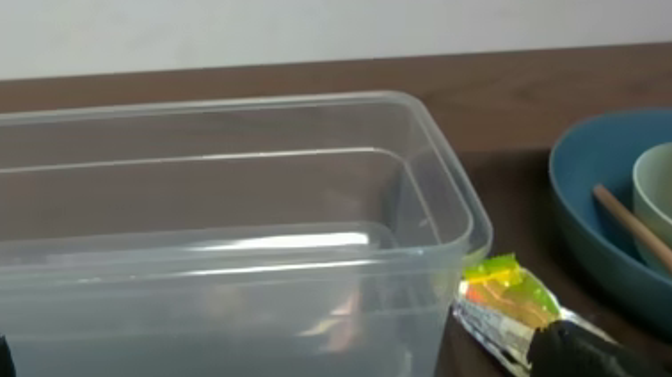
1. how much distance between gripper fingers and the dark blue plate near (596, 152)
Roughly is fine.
37cm
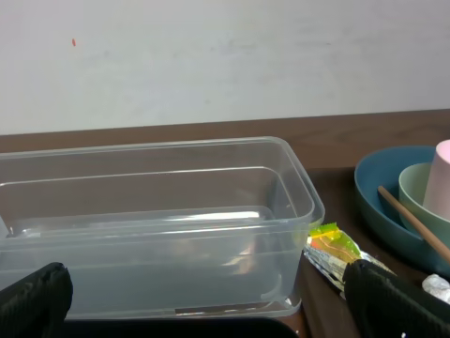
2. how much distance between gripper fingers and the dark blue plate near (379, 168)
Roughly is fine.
36cm
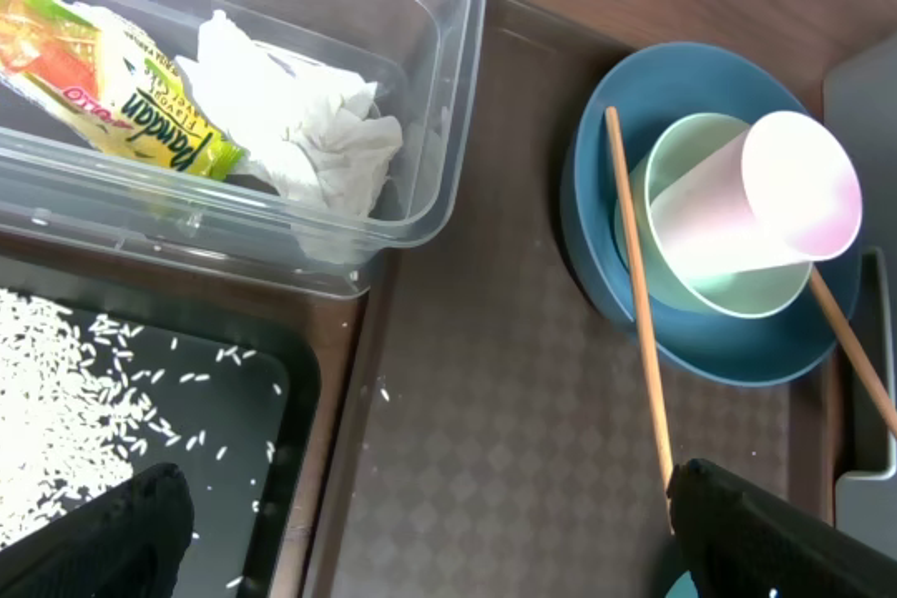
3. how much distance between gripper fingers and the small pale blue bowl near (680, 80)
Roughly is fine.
33cm
